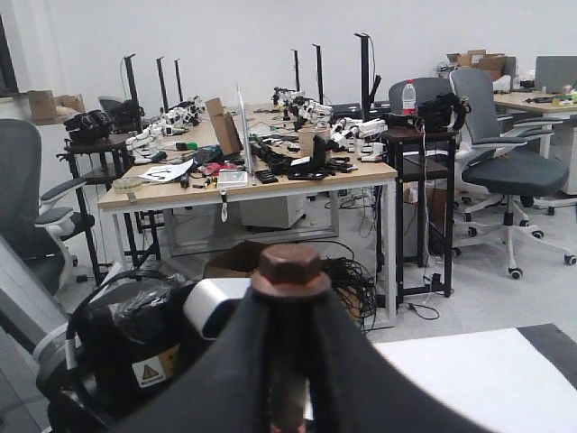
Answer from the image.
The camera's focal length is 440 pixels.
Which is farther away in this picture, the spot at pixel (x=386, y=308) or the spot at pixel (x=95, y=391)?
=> I'd go with the spot at pixel (x=386, y=308).
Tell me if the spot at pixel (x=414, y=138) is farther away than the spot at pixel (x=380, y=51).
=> no
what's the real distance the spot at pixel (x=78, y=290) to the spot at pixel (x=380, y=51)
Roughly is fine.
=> roughly 11 ft
